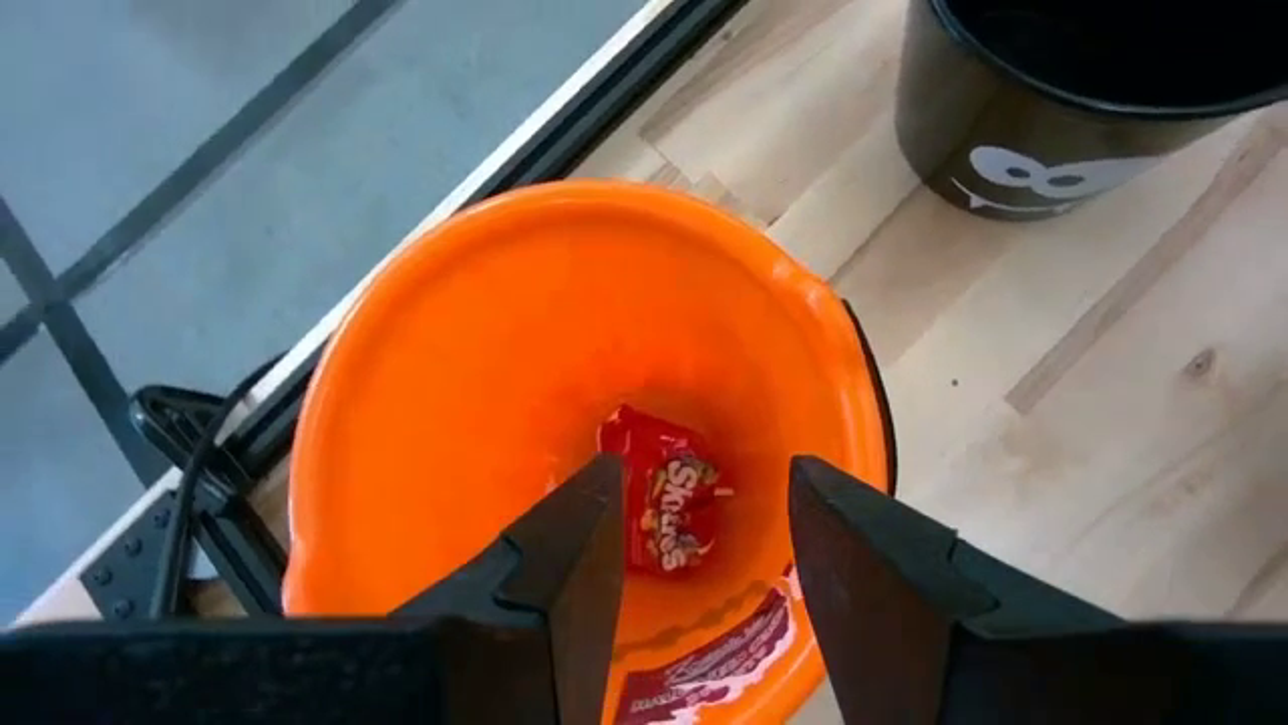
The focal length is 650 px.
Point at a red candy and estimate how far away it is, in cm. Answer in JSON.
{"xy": [673, 476], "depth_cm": 28.1}
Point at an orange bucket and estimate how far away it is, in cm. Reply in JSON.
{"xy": [592, 295], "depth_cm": 24.0}
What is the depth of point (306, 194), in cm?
136.4
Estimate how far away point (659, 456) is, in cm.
28.1
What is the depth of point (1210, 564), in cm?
26.5
